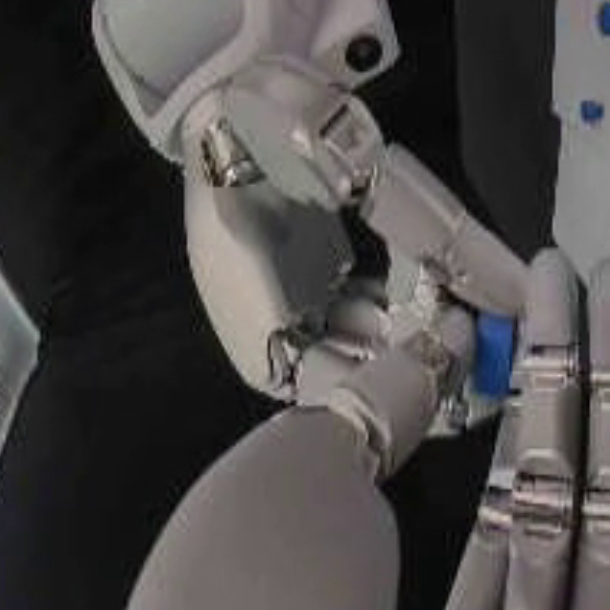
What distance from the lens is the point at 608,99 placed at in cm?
20.5

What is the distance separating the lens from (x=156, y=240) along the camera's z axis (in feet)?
5.079

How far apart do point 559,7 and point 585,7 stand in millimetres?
36

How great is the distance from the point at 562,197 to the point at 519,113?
12.6cm

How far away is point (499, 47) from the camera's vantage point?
16.55 inches

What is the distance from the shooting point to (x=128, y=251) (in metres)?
1.559

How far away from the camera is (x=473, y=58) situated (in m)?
0.523

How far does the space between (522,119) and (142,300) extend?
56.19 inches

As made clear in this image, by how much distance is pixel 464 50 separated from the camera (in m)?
0.552

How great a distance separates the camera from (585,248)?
0.294 meters

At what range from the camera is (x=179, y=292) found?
4.743 feet

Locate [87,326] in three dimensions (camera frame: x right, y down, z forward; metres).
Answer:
(-0.922, 0.030, 1.590)

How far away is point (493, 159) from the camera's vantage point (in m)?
0.526

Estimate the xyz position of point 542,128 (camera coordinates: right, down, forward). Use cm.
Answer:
(23.2, -16.2, 35.2)

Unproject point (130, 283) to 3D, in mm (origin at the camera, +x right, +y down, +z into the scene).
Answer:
(-719, -94, 1602)
